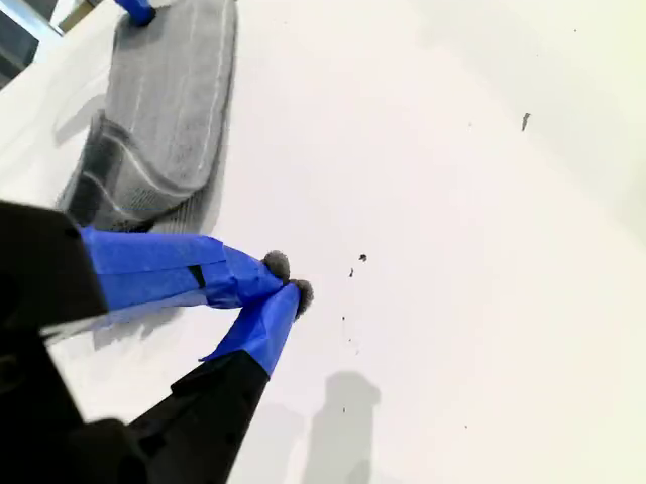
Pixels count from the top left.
**From the camera, how far is the spot at pixel (529, 46)? Give it in centimetres.**
Around 21.9 cm.

**Please report the distance between the lens and the spot at pixel (5, 176). Give it in centimetres.**
Maybe 42.5 cm.

**I'm trying to tell which is farther from the camera, the spot at pixel (573, 100) or the spot at pixel (46, 101).**
The spot at pixel (46, 101) is further.

**Give me the depth of the spot at pixel (613, 168). Give it in centimetres.**
Around 17.3 cm.

**Find the distance between the spot at pixel (326, 278) and the camera. Give it in centimetres.**
Roughly 21.0 cm.

**Depth estimate for the spot at pixel (608, 74), please. Give it in centimetres.**
Its depth is about 19.3 cm.

**I need the actual distance from the spot at pixel (46, 101) to the spot at pixel (5, 176), not the on-screen one. Give it in centimetres.**
I'd say 9.0 cm.

**Determine the distance from the spot at pixel (613, 168) to the spot at pixel (326, 278). Give it in centimetres.**
Around 12.3 cm, point to point.

